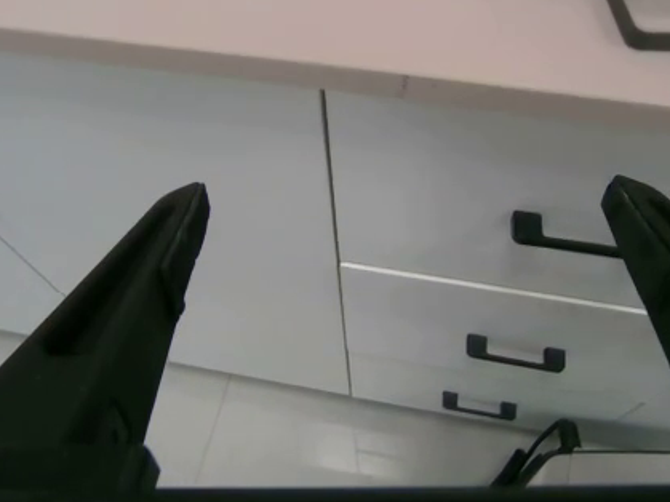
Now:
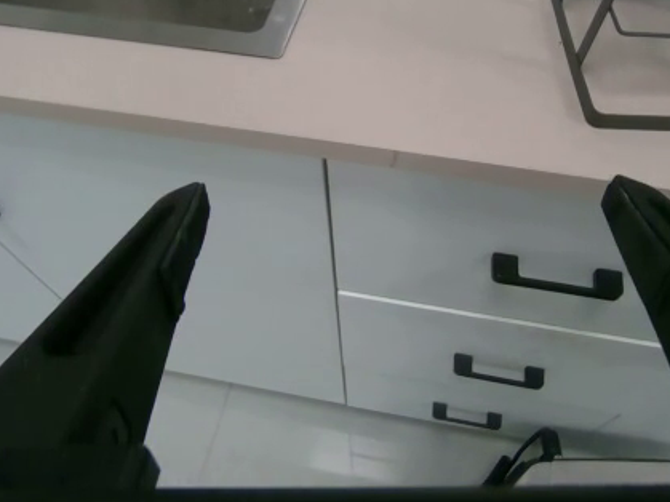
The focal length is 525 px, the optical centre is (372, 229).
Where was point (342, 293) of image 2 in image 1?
[346, 265]
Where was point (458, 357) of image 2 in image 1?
[471, 338]
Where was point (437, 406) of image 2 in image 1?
[447, 396]
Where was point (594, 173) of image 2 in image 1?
[638, 97]
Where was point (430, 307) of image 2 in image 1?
[443, 278]
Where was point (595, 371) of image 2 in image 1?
[624, 351]
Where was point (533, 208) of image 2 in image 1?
[564, 147]
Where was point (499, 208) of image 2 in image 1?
[524, 148]
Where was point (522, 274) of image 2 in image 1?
[546, 234]
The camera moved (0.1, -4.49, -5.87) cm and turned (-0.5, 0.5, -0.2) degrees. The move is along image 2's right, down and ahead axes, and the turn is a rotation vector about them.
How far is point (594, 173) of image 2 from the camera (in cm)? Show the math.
Same point in image 1: (638, 97)
Lens distortion: small
Corrected for the turn = (638, 97) rotated by (0.5, -0.5, 0.2) degrees = (633, 94)
Parallax in y = 94 - 173 = -79 px
Pixels from centre = 94 - 229 = -135 px
Depth = (focal length × move down - pixels from centre × move ahead) / parallax = (525 × (-4.49) - (-135) × (-5.87)) / (-79) = (-2357.25 - 792.45) / (-79) = -3149.7 / (-79) = 39.9 cm
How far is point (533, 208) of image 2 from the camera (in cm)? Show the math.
Same point in image 1: (564, 147)
Lens distortion: small
Corrected for the turn = (564, 147) rotated by (0.5, -0.5, 0.2) degrees = (559, 143)
Parallax in y = 143 - 208 = -65 px
Pixels from centre = 143 - 229 = -86 px
Depth = (focal length × move down - pixels from centre × move ahead) / parallax = (525 × (-4.49) - (-86) × (-5.87)) / (-65) = (-2357.25 - 504.82) / (-65) = -2862.07 / (-65) = 44.0 cm
